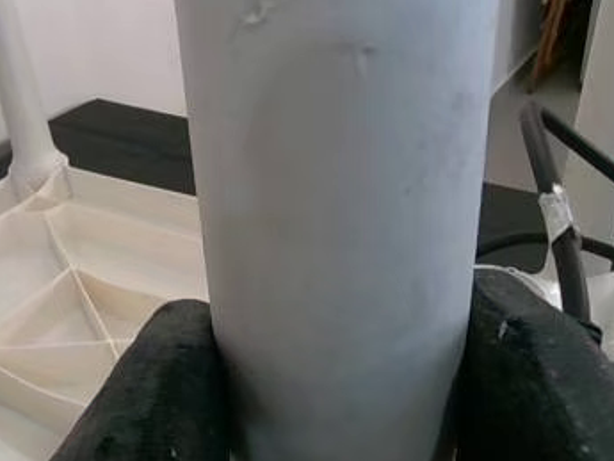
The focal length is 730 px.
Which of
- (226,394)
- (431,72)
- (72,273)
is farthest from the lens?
(72,273)

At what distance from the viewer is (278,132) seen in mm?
65

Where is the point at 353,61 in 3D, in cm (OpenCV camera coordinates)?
(0.4, -1.4, 6.2)

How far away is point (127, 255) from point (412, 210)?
1.350 feet

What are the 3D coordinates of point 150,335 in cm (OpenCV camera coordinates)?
(-1.8, 1.2, 8.3)

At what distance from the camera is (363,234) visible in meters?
0.07

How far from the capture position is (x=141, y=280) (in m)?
0.44

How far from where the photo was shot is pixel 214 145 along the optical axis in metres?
0.07

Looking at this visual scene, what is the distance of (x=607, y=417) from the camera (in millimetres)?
63

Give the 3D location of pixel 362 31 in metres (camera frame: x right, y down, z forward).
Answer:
(0.005, -0.017, 0.061)

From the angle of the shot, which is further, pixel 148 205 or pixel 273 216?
pixel 148 205

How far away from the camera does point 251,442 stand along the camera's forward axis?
0.08 m

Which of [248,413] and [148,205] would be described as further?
[148,205]

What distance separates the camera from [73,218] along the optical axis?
19.21 inches

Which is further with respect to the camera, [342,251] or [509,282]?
[509,282]

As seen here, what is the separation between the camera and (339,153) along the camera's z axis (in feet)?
0.21

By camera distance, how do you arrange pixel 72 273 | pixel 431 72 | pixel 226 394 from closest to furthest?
pixel 431 72, pixel 226 394, pixel 72 273

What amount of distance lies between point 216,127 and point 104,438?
1.22 inches

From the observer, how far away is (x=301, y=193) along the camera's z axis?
66mm

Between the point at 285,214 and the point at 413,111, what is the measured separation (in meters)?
0.01

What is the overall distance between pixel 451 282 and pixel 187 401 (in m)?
0.03

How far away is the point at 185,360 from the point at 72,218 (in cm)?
43.5
